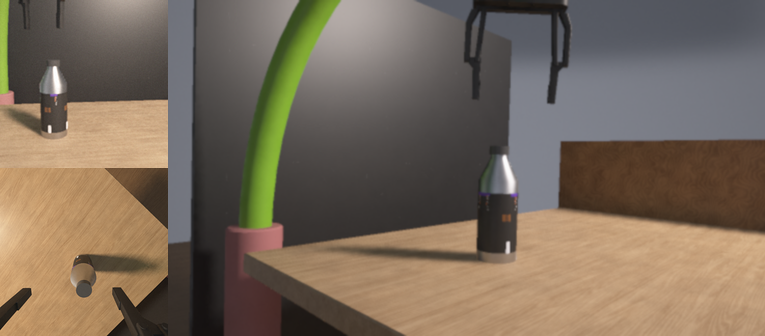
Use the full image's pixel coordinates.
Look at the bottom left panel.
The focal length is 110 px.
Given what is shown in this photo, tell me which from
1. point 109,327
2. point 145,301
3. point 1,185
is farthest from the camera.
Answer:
point 145,301

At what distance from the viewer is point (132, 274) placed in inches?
14.91

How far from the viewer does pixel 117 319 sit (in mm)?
416

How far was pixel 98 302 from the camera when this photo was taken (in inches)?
15.68

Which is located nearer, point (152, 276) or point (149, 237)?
point (149, 237)

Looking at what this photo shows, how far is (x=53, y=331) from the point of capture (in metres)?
0.420

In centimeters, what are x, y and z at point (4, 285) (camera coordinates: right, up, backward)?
(-28.3, -11.8, -37.4)

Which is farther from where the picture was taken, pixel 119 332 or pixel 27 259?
pixel 119 332

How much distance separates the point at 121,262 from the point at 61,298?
25.5 centimetres

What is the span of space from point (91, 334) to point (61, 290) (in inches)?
8.85

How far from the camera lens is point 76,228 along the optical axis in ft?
1.118

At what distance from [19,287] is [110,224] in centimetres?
38.2

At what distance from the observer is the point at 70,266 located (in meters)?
0.366

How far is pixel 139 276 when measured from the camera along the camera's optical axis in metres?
0.381

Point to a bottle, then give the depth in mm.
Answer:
(83, 275), 219 mm

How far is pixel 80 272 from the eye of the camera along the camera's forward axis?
0.226m

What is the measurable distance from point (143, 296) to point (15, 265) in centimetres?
47.6

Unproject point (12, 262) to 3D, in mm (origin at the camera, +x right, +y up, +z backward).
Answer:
(-241, -36, -358)
